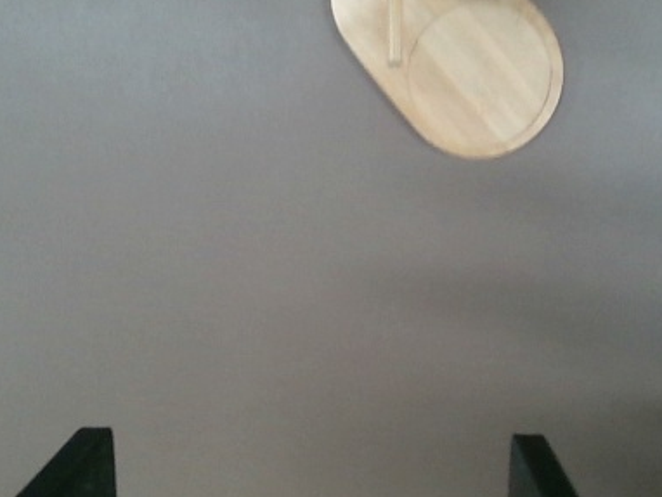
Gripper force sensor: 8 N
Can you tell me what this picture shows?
A wooden piece with a rounded end, a circular groove and a narrow bar lies on a plain grey surface, with two dark gripper fingers at the bottom edge.
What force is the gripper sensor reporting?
8 N
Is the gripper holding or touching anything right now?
No, there is nothing between its fingers and it isn't touching any object in view.
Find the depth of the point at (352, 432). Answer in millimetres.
632
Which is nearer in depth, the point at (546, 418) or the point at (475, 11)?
point at (475, 11)
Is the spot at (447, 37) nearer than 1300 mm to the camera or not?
yes
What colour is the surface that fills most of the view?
It is grey.
